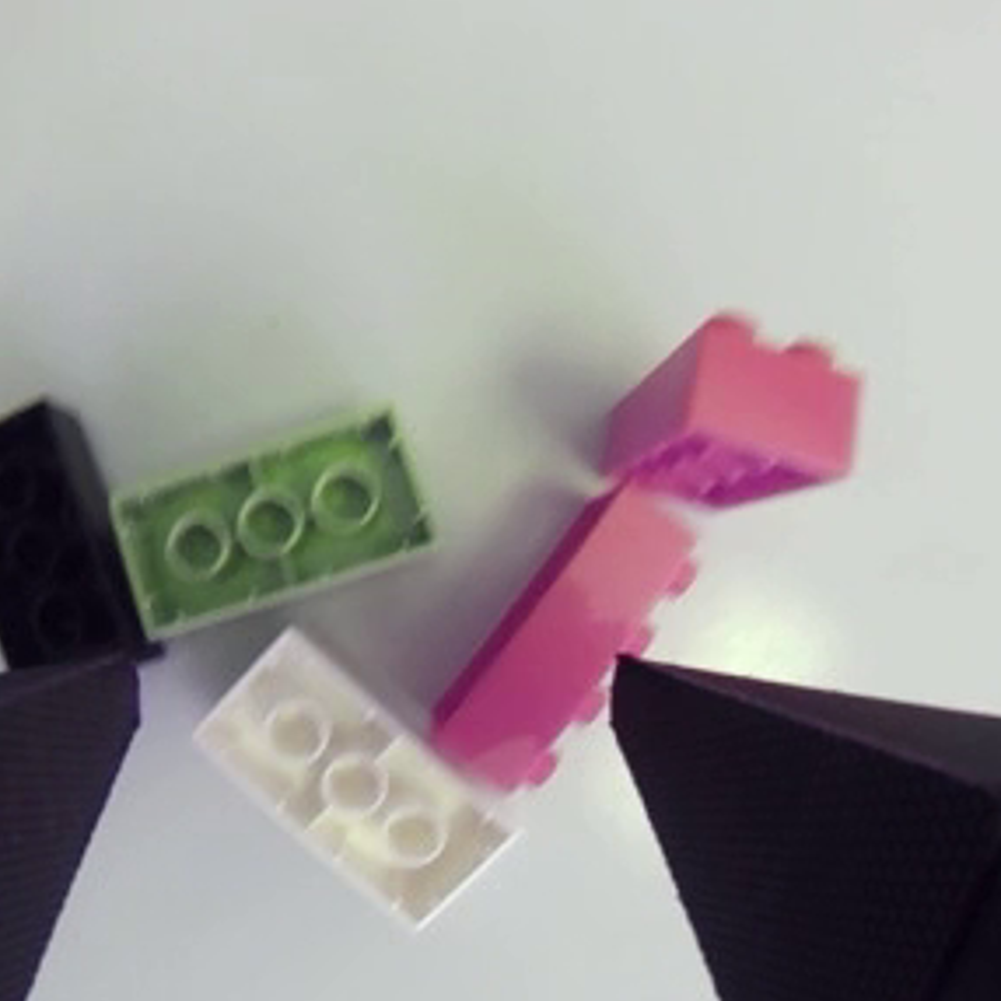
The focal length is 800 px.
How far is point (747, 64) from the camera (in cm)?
19.6
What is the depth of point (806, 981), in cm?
6.0
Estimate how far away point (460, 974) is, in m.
0.165
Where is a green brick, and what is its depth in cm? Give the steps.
Position in the image: (327, 488)
Edges: (130, 571), (413, 480)
Size in pixels = sqrt((413 - 130)^2 + (571 - 480)^2) = 297 px
Real size ≈ 6.1 cm
Distance = focal length * real size / size in pixels = 800 * 6.1 / 297 = 16.4 cm
